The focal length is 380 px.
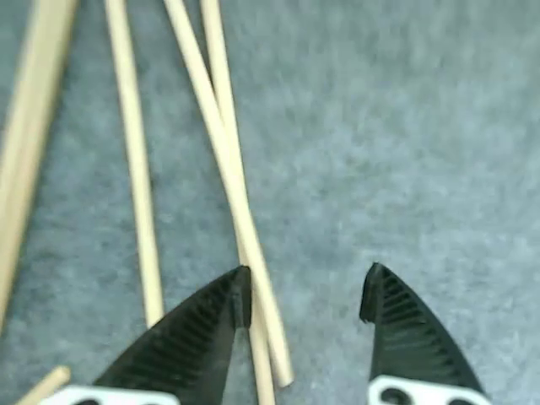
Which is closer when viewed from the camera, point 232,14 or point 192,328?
point 192,328

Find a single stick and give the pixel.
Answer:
[136, 169]

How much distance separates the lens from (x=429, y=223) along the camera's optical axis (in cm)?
13.9

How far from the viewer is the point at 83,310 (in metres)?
0.134

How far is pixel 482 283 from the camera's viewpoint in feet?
0.465

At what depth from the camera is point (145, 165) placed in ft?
0.431

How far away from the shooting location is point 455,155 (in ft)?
0.455

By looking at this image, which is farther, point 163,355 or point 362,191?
point 362,191

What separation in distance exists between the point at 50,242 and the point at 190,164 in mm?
55

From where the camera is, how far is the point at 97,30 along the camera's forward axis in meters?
0.130

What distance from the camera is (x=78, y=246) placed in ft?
0.437

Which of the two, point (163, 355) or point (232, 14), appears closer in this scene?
point (163, 355)

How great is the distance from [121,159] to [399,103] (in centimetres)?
10.0

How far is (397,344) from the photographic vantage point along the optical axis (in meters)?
0.088

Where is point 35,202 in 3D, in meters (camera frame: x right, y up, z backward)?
(-0.084, 0.000, -0.131)

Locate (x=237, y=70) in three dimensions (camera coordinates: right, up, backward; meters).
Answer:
(-0.015, 0.046, -0.133)

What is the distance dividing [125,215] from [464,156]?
0.123 metres

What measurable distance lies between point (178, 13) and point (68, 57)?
41 millimetres
